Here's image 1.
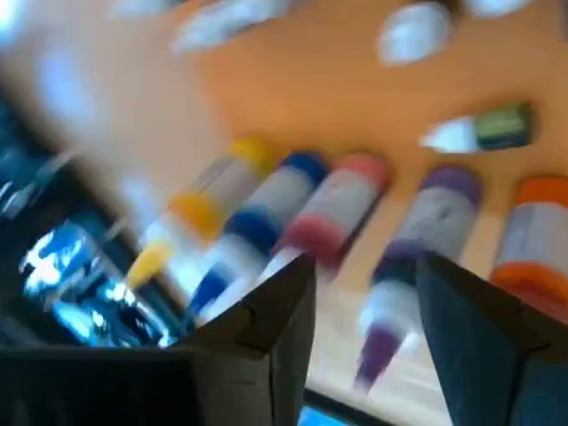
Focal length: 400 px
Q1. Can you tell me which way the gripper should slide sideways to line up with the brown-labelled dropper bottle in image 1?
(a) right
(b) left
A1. a

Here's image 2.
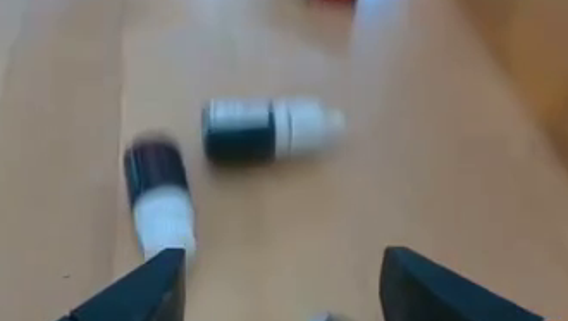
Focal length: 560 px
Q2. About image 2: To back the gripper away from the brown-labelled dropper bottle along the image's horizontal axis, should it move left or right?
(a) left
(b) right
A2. b

